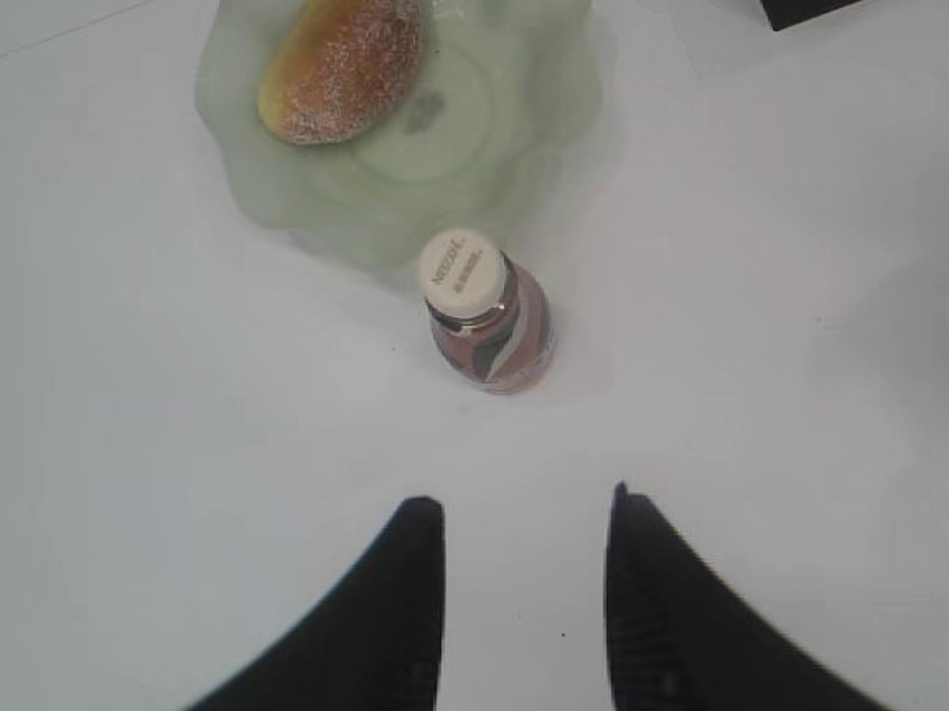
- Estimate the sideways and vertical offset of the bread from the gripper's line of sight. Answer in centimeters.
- Left 9.3 cm; up 5.3 cm.
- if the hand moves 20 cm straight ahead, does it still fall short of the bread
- Yes.
